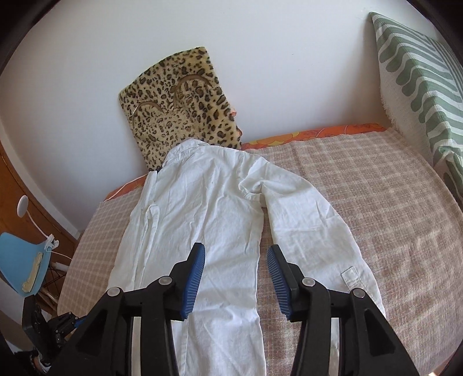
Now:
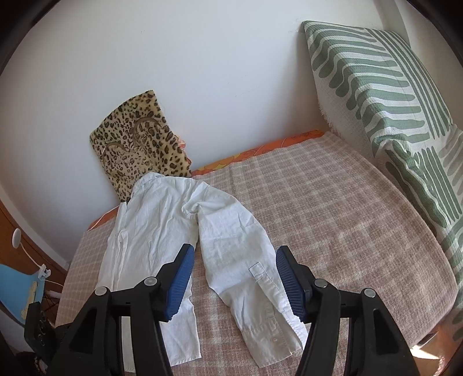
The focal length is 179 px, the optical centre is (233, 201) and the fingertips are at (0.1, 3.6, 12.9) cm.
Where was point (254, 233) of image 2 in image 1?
[336, 228]
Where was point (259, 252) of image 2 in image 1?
[350, 254]
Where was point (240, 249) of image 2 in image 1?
[326, 247]
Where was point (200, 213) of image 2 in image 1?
[268, 194]
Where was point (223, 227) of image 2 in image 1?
[300, 215]
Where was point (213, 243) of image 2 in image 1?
[291, 237]
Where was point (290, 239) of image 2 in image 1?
[374, 239]
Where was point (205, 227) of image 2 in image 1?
[277, 214]
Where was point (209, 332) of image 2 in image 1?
[280, 352]
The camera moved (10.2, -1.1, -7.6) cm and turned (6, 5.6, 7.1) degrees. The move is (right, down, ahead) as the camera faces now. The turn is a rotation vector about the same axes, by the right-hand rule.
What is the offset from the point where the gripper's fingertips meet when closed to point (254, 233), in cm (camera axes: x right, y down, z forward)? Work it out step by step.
Match in image 1: (336, 228)
Lens distortion: too large to triangulate
Depth ≈ 32.3 cm
Right of the camera ≈ 3.7 cm
Down from the camera ≈ 5.9 cm
Offset = (right, down, depth) - fingertips = (3.7, 5.9, 32.3) - (0.1, 3.6, 12.9) = (3.6, 2.3, 19.4) cm
Between the fingers? no
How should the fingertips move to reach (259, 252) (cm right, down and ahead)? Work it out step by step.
Match in image 1: (350, 254)
Lens distortion: too large to triangulate
Depth ≈ 27.4 cm
Right of the camera ≈ 4.0 cm
Down from the camera ≈ 8.2 cm
Offset = (right, down, depth) - fingertips = (4.0, 8.2, 27.4) - (0.1, 3.6, 12.9) = (3.9, 4.6, 14.5) cm
Between the fingers? no
